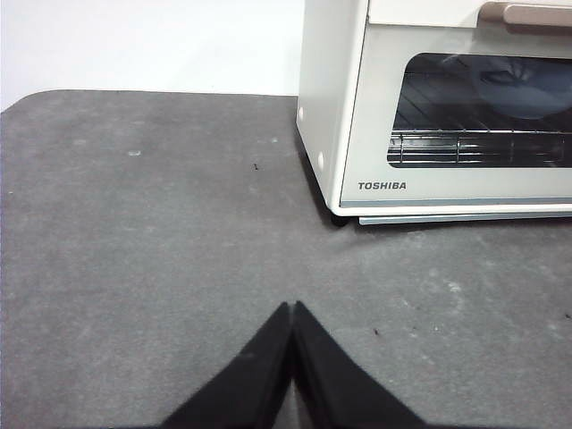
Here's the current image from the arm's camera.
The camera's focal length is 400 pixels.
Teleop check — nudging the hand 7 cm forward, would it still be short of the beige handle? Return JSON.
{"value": true}
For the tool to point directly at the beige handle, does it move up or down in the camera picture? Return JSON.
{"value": "up"}
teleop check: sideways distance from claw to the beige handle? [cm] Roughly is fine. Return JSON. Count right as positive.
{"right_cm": 13}
